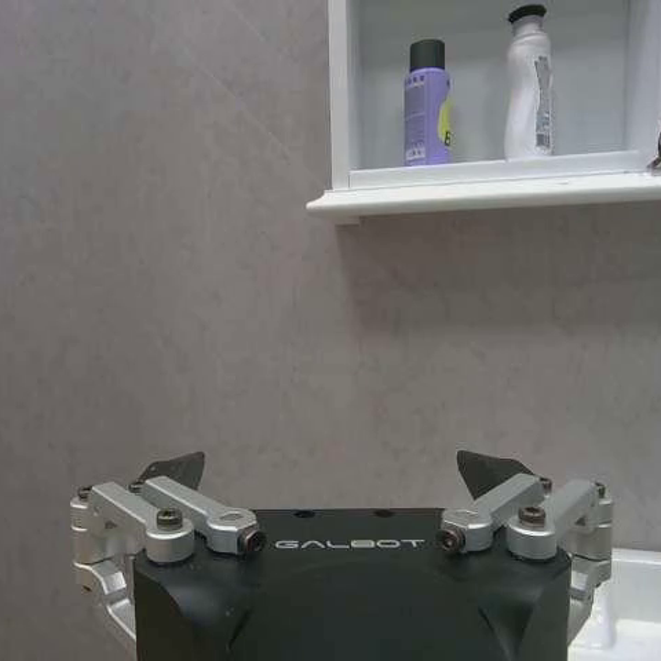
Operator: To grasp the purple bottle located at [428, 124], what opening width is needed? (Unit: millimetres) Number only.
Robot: 37
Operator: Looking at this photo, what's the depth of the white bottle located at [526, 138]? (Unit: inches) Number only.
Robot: 17.1
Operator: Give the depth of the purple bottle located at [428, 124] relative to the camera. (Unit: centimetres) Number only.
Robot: 45.0
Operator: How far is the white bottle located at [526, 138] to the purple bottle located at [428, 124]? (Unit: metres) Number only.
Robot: 0.079
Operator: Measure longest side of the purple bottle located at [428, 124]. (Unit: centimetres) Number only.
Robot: 9.9
